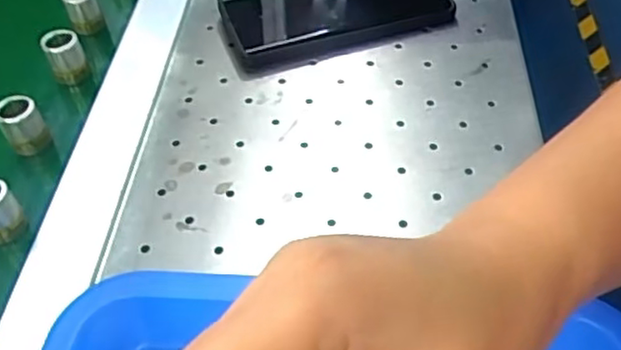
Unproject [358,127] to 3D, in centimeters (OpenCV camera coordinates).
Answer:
(2.9, -2.9, 40.7)

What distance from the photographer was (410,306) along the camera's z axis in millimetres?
153

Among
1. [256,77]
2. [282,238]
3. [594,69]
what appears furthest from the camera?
[594,69]

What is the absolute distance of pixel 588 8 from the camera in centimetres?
168.0

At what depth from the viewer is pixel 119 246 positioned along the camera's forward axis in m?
0.364

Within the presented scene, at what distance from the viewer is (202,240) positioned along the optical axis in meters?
0.364

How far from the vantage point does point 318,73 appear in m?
0.453

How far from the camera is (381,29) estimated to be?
0.468m

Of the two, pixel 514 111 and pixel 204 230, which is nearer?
pixel 204 230

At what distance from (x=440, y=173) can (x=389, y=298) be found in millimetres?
240

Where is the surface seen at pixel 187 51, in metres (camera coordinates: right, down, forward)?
(-0.085, -0.086, 0.471)

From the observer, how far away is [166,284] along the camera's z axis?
30.7 cm

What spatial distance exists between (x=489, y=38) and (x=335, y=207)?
18.7 centimetres

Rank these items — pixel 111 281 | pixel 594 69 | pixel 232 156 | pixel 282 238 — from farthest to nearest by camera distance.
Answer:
1. pixel 594 69
2. pixel 232 156
3. pixel 282 238
4. pixel 111 281

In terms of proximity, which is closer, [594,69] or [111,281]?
[111,281]

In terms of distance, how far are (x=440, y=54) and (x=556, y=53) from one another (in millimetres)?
1240

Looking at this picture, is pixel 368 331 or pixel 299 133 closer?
pixel 368 331

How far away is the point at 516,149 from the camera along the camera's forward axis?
0.391 m

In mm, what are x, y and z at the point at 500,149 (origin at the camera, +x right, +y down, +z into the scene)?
(115, -16, 392)

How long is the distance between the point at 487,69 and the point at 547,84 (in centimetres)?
113.5

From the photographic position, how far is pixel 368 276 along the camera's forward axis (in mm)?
152

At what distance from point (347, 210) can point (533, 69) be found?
1.284 meters

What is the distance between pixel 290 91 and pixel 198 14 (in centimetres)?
11.8
